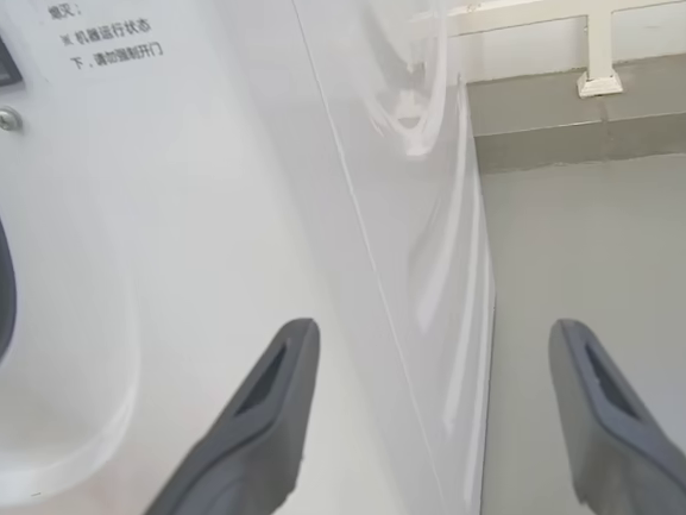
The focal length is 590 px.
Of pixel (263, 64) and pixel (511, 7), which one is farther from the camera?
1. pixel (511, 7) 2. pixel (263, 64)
1. pixel (511, 7)
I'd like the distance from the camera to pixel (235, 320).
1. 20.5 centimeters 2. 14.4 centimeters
1. 20.5 centimeters
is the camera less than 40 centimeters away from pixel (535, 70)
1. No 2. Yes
1. No
